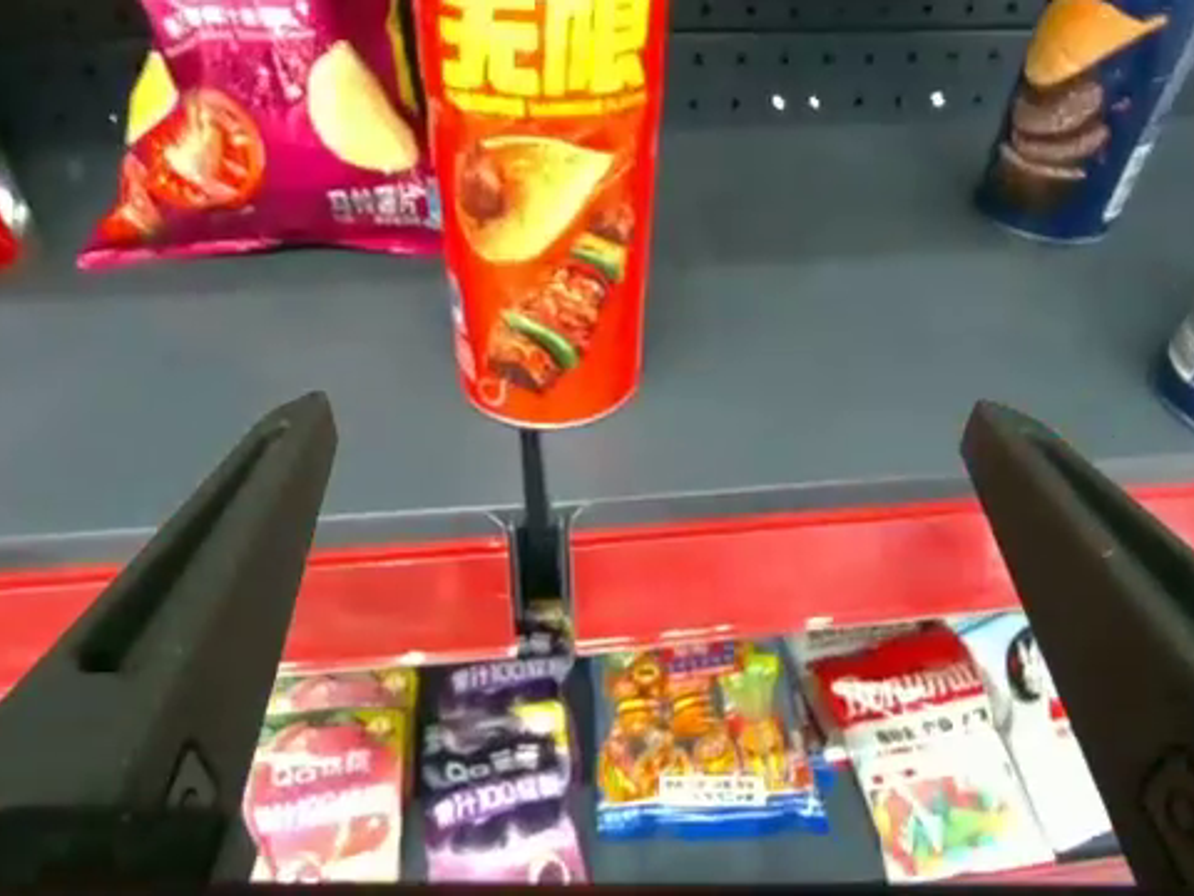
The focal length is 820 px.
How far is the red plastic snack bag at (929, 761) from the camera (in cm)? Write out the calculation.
Physical size ≈ 11.2 cm
Edge pixels: (862, 787), (997, 736)
Apparent size = √((997 − 862)² + (787 − 736)²) = 144 px
Distance = focal length × physical size ÷ apparent size = 820 × 11.2 ÷ 144 = 63.8 cm
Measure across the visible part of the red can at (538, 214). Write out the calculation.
Physical size ≈ 6.1 cm
Edge pixels: (444, 214), (650, 214)
Apparent size = 650 − 444 = 206 px
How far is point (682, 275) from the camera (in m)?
0.356
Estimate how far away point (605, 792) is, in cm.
58.0
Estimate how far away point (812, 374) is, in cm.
30.6
